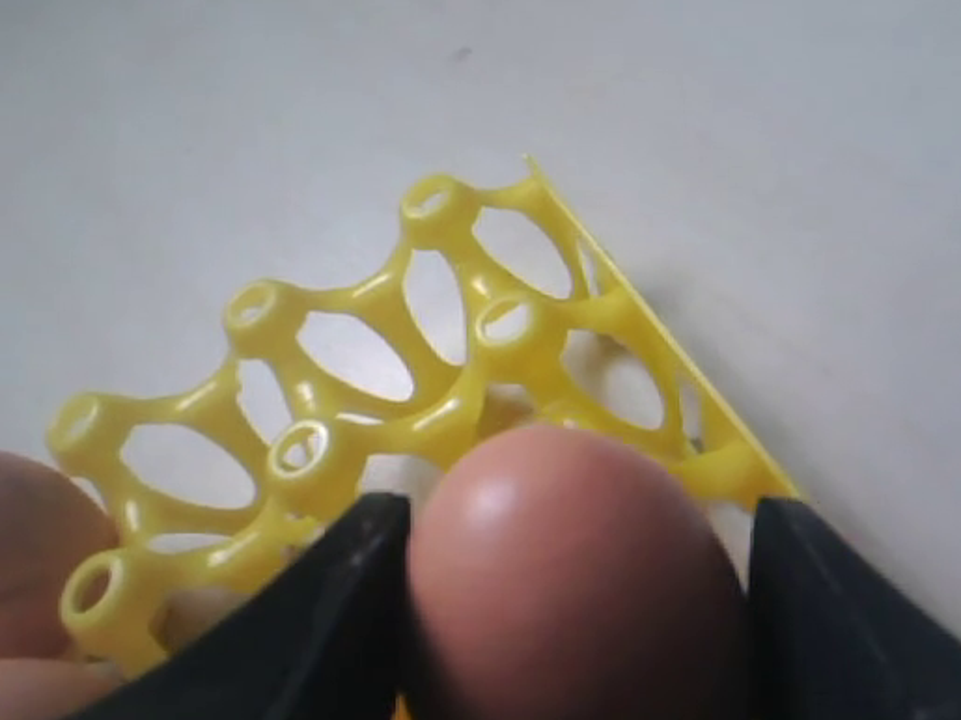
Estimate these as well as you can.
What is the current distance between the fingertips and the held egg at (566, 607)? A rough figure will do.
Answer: 1 inch
